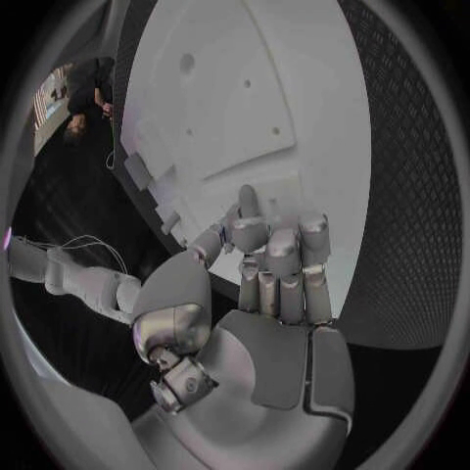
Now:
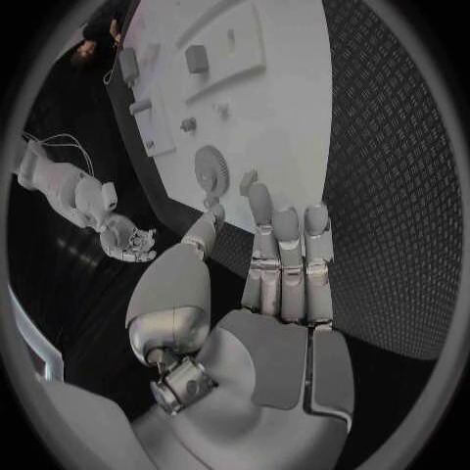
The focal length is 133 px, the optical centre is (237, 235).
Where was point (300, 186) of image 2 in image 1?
[331, 289]
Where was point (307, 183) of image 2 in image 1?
[337, 288]
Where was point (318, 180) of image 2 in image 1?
[345, 287]
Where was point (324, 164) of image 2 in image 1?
[349, 281]
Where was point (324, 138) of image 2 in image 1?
[350, 270]
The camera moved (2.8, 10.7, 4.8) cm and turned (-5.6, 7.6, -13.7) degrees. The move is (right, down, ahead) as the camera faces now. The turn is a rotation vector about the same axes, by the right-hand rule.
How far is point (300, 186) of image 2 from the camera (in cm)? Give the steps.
In image 1: (331, 289)
Lens distortion: too large to triangulate
Depth by eye ~ 11.9 cm
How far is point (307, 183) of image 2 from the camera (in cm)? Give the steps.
In image 1: (337, 288)
Lens distortion: too large to triangulate
Depth by eye ~ 11.3 cm
